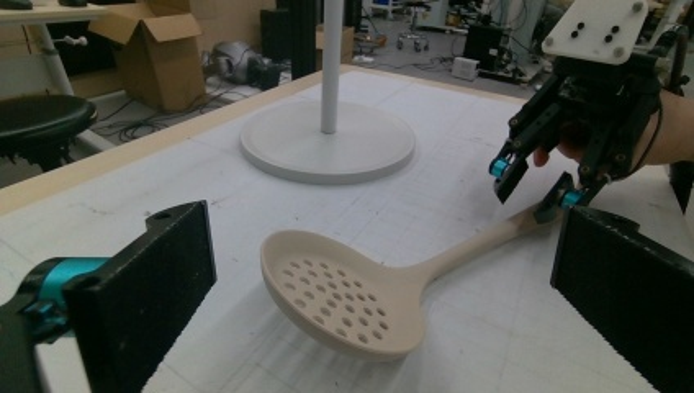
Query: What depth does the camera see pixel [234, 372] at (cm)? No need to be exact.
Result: 19
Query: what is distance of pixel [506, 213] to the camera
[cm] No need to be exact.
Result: 33
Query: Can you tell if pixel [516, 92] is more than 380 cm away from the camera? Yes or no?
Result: No.
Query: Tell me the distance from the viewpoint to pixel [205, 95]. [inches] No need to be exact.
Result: 87
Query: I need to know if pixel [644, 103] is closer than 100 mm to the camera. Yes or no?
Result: No.
